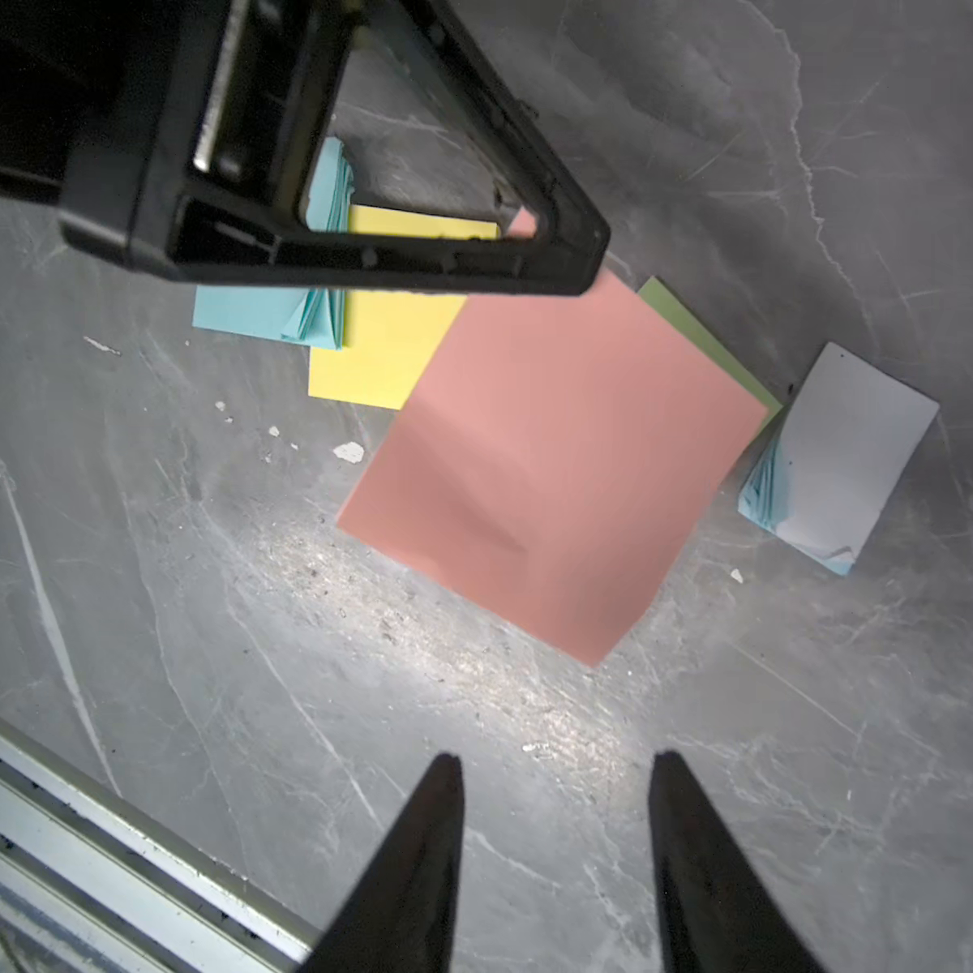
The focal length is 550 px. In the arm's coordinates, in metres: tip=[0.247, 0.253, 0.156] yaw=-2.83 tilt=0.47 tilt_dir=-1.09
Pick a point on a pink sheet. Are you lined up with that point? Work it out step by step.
Pink sheet: at (572, 430)
Spot straight below the gripper: (571, 600)
Offset right in the picture ≈ 0.004 m
Offset up in the picture ≈ 0.060 m
Picture right, in the arm's axes = (cos(yaw), sin(yaw)) = (cos(-2.83), sin(-2.83)) = (-0.952, -0.307)
Picture up, in the arm's axes = (-sin(yaw), cos(yaw)) = (0.307, -0.952)
Move = offset right · picture right + offset up · picture up = 0.004 · (-0.952, -0.307) + 0.060 · (0.307, -0.952) = (0.015, -0.058) m
Target = tip + move = (0.247, 0.253) + (0.015, -0.058) = (0.262, 0.195) m
Distance to move = √(0.015² + (-0.058)²) = 0.060 m
Lined up (within 0.02 m)? 0.060 ≥ 0.02, so no
